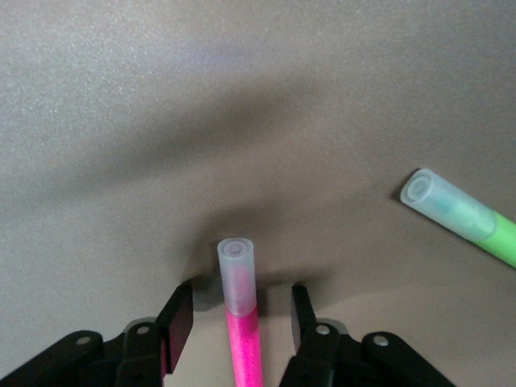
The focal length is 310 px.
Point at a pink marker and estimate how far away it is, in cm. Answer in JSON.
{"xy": [235, 250], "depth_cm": 13.4}
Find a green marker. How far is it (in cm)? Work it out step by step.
Pixel: (427, 193)
Endpoints: (456, 232), (475, 200)
Size in the image = √((475 - 456)² + (232 - 200)²) = 37 px
Physical size ≈ 1.5 cm
Distance from the camera = focal length · physical size / size in the image = 310 · 1.5 / 37 = 12.6 cm
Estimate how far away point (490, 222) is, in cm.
12.2
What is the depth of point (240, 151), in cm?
12.0
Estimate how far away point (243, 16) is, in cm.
9.9
